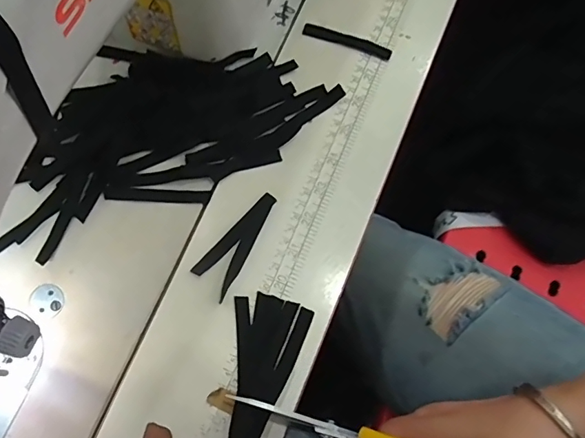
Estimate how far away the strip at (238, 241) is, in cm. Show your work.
Edges: (272, 196), (196, 276)
True size ≈ 7.9 cm
Apparent size = √((272 - 196)² + (276 - 196)²) = 110 px
Focal length ≈ 470 px
Depth = focal length · true size / apparent size = 470 · 7.9 / 110 = 33.8 cm
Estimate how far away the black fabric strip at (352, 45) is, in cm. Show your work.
Edges: (303, 27), (391, 55)
True size ≈ 7.5 cm
Apparent size = √((391 - 303)² + (55 - 27)²) = 92 px
Depth = focal length · true size / apparent size = 470 · 7.5 / 92 = 38.3 cm
